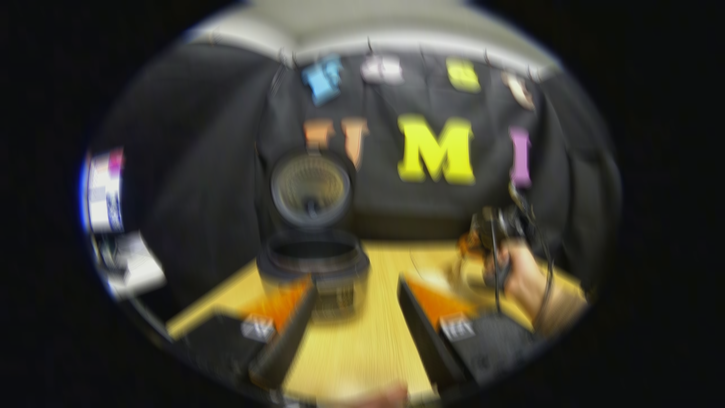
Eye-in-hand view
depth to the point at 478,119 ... 58.5 cm.
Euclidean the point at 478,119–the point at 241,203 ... 120.0 cm.
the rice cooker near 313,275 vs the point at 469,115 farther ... The point at 469,115.
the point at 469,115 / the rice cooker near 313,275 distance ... 86.9 cm.
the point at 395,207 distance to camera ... 72.1 cm.
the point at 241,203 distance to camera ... 73.8 cm.
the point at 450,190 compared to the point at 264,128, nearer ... The point at 450,190.
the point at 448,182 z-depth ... 66.5 cm.
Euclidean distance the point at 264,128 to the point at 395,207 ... 81.7 cm.
